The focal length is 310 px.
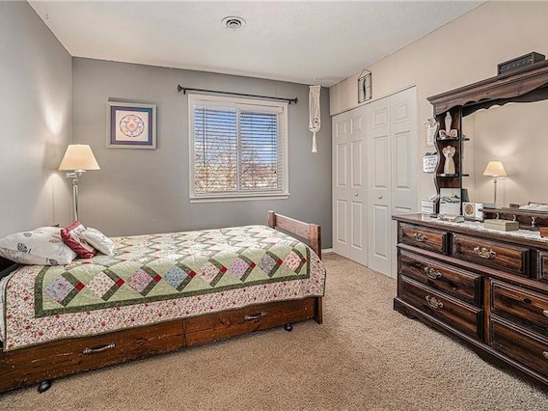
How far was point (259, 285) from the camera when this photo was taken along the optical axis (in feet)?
7.53

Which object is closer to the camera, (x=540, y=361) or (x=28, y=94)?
(x=540, y=361)

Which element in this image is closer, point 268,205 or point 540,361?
point 540,361

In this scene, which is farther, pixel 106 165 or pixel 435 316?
pixel 106 165

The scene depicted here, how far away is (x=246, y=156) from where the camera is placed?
4.35 meters

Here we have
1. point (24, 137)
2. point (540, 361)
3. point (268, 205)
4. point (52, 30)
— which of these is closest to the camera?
point (540, 361)

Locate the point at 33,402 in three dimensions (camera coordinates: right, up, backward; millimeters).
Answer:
(-1298, -1064, -1674)

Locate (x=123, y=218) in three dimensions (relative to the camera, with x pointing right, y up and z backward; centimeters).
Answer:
(-182, -16, -374)

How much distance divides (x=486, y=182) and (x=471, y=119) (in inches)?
21.6

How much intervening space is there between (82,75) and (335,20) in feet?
9.35

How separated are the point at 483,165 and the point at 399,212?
4.00 feet

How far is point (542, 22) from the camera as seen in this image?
7.16ft

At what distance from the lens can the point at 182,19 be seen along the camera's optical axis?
8.99 feet

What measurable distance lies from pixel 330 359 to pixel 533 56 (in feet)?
8.08

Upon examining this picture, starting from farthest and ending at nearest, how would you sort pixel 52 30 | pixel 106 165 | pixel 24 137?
pixel 106 165 → pixel 52 30 → pixel 24 137

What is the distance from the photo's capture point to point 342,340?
228cm

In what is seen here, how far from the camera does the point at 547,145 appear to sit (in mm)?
2059

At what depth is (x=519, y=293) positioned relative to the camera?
177 centimetres

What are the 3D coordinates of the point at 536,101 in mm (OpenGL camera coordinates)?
(1782, 703, -2094)

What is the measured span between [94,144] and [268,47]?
2.28 m

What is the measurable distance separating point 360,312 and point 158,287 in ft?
5.72

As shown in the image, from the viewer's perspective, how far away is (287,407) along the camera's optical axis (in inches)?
63.3

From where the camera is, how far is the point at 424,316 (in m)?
2.44
